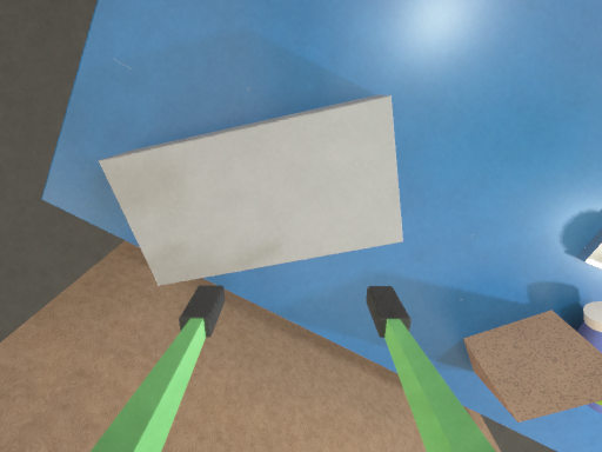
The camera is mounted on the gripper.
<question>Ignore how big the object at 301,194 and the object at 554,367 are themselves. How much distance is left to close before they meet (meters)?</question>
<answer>0.177m.</answer>
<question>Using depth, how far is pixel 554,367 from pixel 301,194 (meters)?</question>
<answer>0.285m.</answer>
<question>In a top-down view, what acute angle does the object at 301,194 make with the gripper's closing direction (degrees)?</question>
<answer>13 deg.</answer>
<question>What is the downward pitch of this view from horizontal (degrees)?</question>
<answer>66 deg.</answer>
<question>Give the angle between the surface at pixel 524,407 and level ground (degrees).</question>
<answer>90 deg.</answer>
